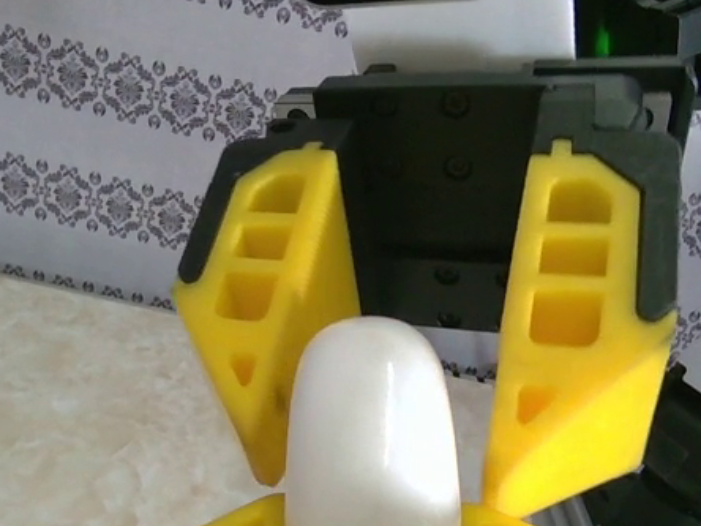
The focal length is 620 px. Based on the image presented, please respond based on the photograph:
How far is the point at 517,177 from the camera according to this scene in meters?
0.14

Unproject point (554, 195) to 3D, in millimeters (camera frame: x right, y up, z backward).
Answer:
(37, 12, -113)

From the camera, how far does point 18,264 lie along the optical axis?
2.527ft

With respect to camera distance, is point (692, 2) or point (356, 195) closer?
point (356, 195)

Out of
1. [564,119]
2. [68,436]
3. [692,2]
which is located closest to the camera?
[564,119]

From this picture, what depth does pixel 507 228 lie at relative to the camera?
0.15 m

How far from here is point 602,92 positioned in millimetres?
129

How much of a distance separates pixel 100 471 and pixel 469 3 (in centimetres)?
41.3

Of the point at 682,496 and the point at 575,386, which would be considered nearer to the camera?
the point at 575,386

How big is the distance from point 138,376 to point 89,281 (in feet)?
0.88

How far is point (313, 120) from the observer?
149 mm

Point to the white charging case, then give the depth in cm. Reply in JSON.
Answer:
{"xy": [371, 496], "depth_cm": 6.6}

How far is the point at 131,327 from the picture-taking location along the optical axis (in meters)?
0.62

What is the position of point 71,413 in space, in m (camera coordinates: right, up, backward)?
(-0.218, -0.118, -0.484)

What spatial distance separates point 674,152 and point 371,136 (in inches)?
2.55

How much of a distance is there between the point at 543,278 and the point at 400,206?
58 millimetres

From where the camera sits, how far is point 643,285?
0.10m

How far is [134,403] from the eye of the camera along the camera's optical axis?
511mm
